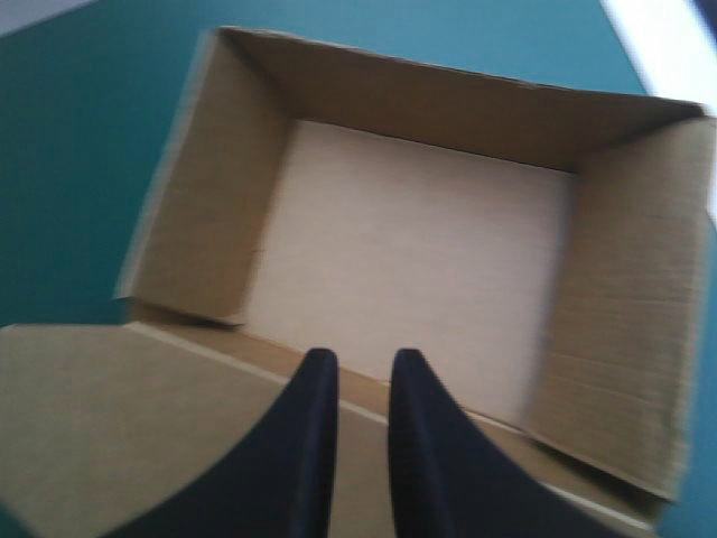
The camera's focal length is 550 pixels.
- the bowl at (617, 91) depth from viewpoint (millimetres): Not in the image.
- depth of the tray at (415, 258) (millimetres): 394
